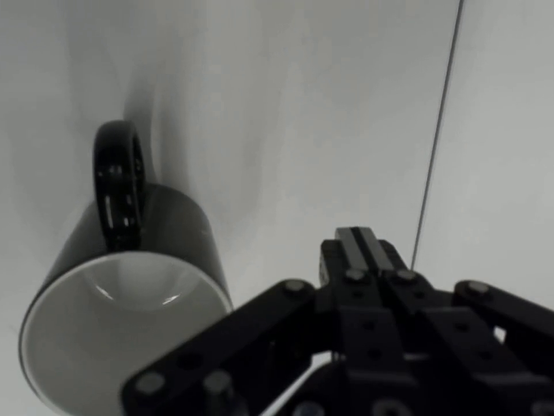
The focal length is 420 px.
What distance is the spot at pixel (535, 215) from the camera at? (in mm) Maybe 317 mm.
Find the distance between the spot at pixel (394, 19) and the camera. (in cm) 24.6 cm from the camera.
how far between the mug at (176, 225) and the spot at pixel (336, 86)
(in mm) approx 127 mm
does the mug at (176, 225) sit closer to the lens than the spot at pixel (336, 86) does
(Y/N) Y
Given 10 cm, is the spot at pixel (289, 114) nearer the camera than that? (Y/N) N
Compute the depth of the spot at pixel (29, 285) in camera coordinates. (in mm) Roughly 247 mm from the viewpoint.
